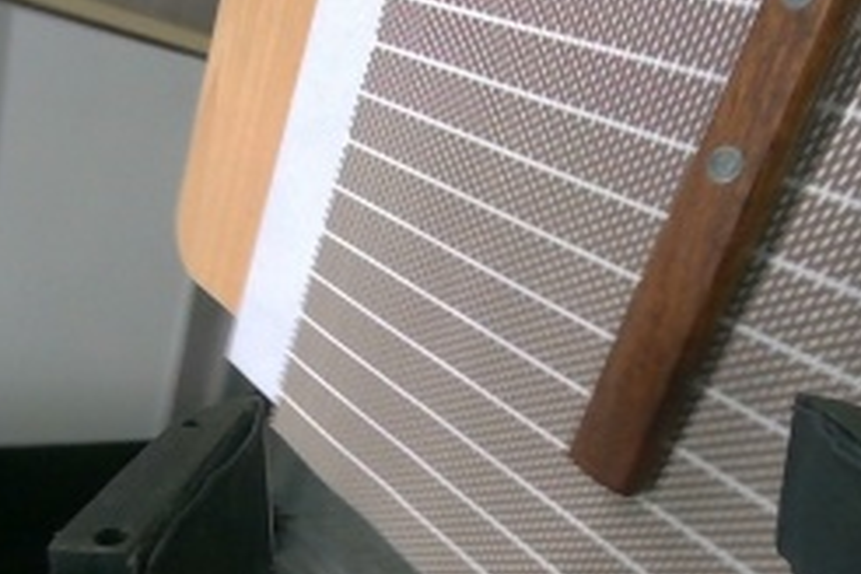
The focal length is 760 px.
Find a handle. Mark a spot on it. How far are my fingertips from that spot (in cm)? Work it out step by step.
Where the fingertips would meet: pixel (513, 453), depth ≈ 11.4 cm
Handle: pixel (701, 246), depth ≈ 12.8 cm
Forward = object depth - fingertip depth = 12.8 - 11.4 = 1.4 cm
Right of the fingertips ≈ 3.3 cm
Down from the fingertips ≈ -3.4 cm
Straight-line distance = √(forward² + right² + down²) = √(1.4² + 3.3² + (-3.4)²) = 4.9 cm
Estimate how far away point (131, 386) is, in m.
1.26
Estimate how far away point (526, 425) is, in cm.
16.9
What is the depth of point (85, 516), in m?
0.07
